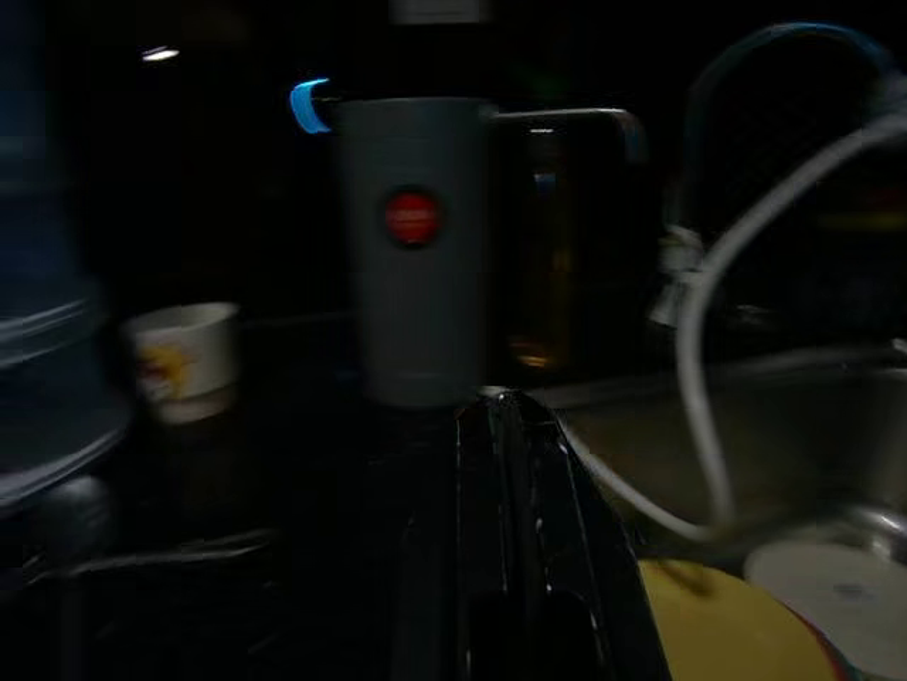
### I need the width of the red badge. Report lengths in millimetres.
39 mm

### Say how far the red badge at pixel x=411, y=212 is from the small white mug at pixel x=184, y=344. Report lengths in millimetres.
200 mm

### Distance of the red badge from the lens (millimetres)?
419 mm

